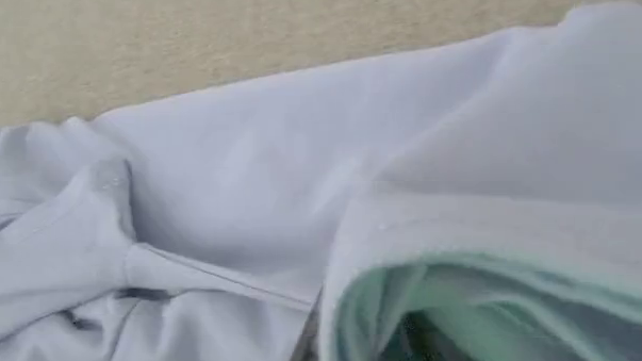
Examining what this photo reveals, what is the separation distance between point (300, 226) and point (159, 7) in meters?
0.180

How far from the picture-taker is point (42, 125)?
311mm

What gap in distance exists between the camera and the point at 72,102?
0.335 metres

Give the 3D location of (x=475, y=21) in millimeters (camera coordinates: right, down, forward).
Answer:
(58, -60, 199)

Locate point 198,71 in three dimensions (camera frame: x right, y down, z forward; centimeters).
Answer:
(-6.2, -5.5, 27.8)

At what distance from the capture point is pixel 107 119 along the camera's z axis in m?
0.289

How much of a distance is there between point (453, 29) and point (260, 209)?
10.4cm

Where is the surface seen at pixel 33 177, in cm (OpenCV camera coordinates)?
(-15.3, -0.1, 29.2)

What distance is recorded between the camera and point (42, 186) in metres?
0.288

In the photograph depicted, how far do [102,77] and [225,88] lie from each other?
116mm

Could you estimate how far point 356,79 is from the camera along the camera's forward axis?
20.9 cm

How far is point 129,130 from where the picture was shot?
0.905 ft

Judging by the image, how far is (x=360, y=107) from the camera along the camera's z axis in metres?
0.203

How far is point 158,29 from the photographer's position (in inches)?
12.13

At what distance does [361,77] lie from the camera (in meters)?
0.208
